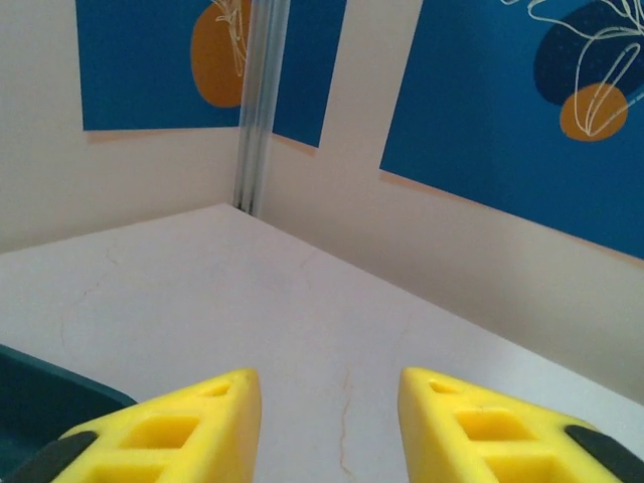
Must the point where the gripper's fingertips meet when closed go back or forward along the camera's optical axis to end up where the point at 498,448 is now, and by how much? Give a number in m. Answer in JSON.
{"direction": "back", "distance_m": 0.035}

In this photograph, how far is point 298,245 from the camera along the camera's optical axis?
58.8 cm

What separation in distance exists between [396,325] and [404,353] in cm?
4.8

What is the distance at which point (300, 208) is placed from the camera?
2.211ft

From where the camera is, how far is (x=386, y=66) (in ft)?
1.766

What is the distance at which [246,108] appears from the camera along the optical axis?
2.136ft

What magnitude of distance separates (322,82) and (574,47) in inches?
12.79

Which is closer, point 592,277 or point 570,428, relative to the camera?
point 570,428

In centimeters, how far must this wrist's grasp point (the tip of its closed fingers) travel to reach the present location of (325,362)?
28.8

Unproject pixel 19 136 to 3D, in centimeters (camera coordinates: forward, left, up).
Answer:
(41.2, 31.9, 11.0)

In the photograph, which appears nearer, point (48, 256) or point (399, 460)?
point (399, 460)

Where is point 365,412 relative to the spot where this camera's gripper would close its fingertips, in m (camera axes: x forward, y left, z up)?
(0.232, -0.034, -0.106)

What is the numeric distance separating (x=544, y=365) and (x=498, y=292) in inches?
4.59

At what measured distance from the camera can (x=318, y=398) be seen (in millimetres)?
328

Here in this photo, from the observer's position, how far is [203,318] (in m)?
0.394

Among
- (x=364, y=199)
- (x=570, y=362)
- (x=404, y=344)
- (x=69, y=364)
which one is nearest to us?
(x=69, y=364)

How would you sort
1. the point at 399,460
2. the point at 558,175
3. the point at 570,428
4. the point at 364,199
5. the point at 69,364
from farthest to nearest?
the point at 364,199
the point at 558,175
the point at 69,364
the point at 399,460
the point at 570,428

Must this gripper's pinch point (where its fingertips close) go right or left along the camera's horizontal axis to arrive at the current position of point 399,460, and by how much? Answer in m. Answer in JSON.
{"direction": "right", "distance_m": 0.055}

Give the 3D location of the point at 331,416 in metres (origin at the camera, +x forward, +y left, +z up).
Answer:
(0.315, -0.007, -0.140)

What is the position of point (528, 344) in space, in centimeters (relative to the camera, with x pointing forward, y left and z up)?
(51.4, -27.0, -13.6)

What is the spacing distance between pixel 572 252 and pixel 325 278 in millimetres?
298

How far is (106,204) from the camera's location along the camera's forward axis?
51.9 cm

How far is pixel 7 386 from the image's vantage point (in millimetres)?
233

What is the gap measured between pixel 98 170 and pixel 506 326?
0.566 m

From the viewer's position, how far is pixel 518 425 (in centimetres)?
6.6

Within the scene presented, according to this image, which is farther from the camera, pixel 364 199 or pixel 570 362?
pixel 364 199

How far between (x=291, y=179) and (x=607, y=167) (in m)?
0.438
